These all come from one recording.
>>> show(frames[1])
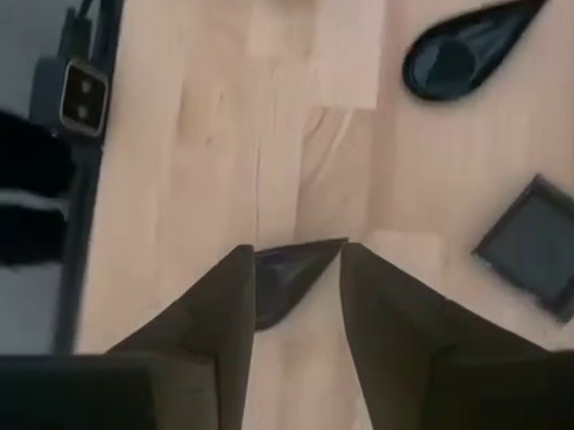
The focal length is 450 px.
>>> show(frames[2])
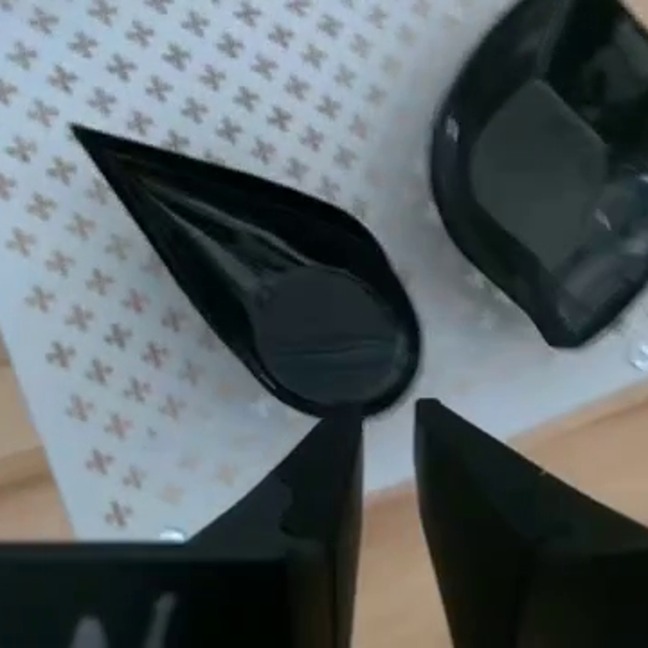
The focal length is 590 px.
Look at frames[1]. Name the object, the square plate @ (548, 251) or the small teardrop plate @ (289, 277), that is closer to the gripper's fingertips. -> the small teardrop plate
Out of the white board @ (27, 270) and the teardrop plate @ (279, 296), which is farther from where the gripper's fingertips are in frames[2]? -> the white board
